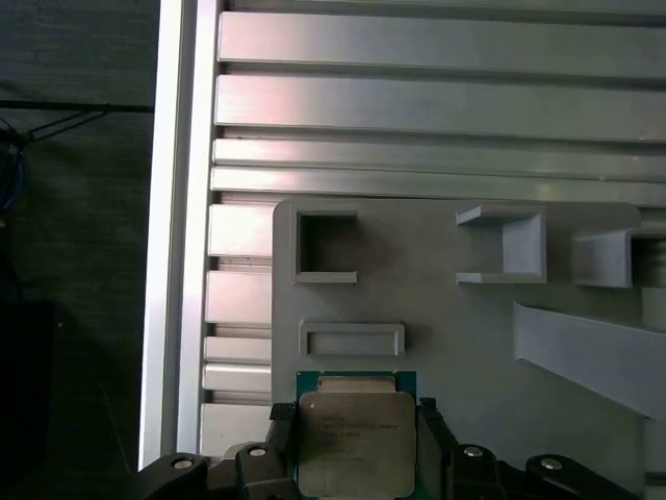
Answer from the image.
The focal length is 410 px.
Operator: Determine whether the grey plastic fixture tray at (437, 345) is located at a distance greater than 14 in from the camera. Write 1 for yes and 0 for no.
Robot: 0
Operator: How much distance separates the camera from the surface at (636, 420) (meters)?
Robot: Somewhere near 0.240 m.
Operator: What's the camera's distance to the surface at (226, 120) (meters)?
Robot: 0.251 m or so.
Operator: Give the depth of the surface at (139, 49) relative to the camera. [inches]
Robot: I'd say 44.9 in.
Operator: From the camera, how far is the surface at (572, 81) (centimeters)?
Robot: Roughly 25.3 cm.
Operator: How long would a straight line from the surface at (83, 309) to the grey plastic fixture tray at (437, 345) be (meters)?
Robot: approx 1.135 m
